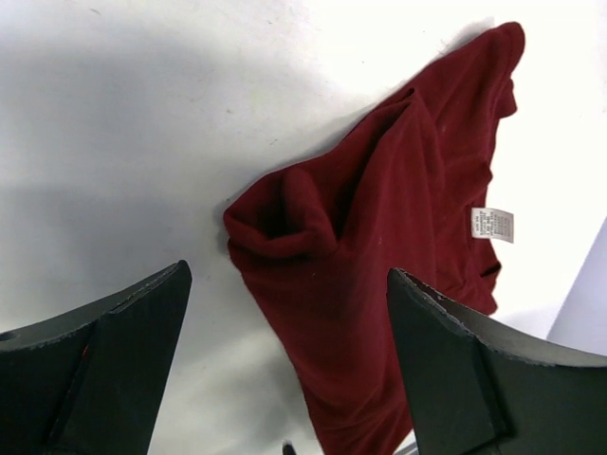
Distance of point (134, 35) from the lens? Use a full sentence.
The picture puts point (134, 35) at a depth of 123 mm.
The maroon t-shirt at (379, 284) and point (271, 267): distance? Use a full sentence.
The 3D distance between the maroon t-shirt at (379, 284) and point (271, 267) comes to 64 mm.
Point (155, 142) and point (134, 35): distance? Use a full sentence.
The real-world distance between point (155, 142) and point (134, 35) is approximately 36 mm.
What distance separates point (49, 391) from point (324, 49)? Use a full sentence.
The distance of point (49, 391) from point (324, 49) is about 162 mm.
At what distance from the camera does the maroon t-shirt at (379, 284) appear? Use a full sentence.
In this image, the depth of the maroon t-shirt at (379, 284) is roughly 190 mm.
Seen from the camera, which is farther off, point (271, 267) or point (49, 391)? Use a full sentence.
When point (271, 267) and point (49, 391) are compared by camera distance, the farther is point (271, 267).
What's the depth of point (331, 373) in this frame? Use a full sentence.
From the lens, point (331, 373) is about 191 mm away.
